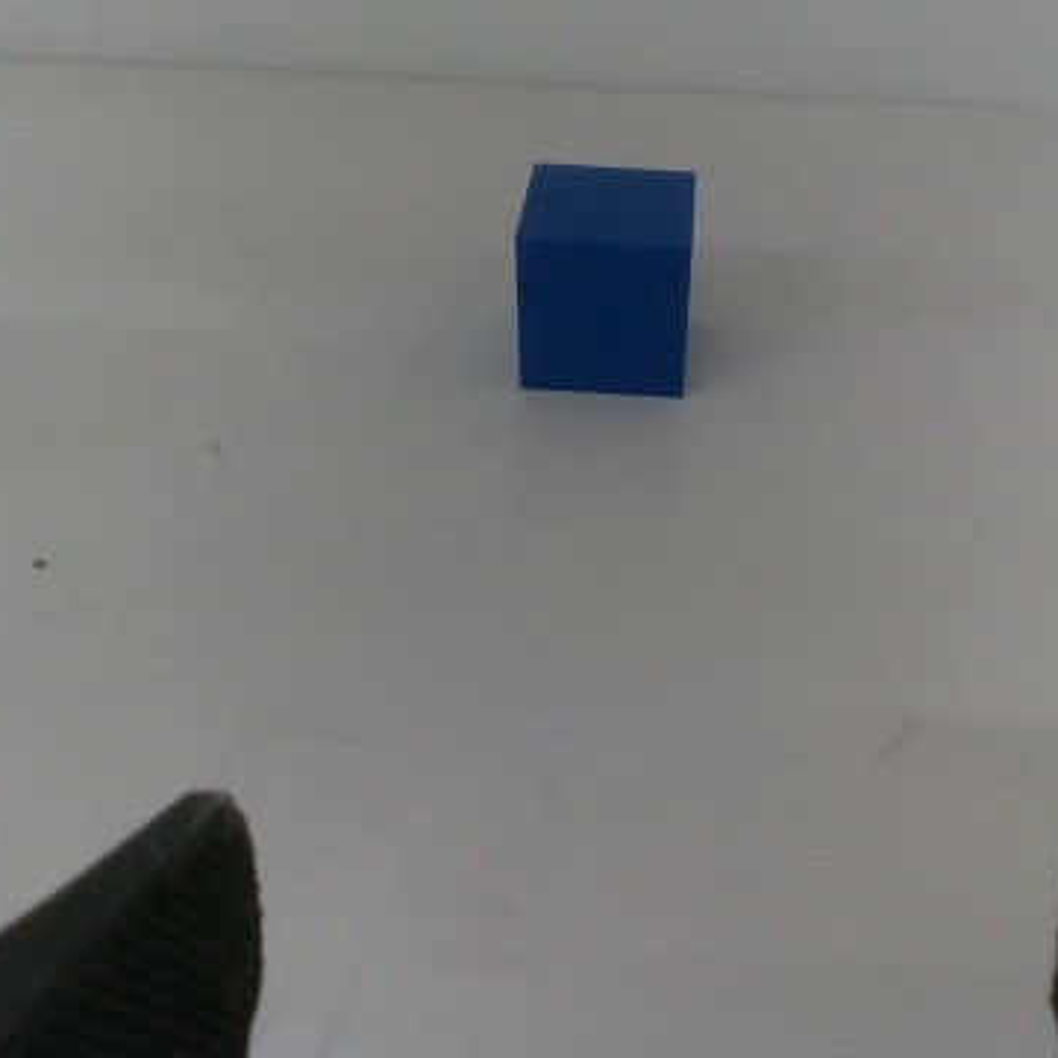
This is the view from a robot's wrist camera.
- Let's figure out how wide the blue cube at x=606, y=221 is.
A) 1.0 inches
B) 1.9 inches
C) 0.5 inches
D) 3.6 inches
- B) 1.9 inches
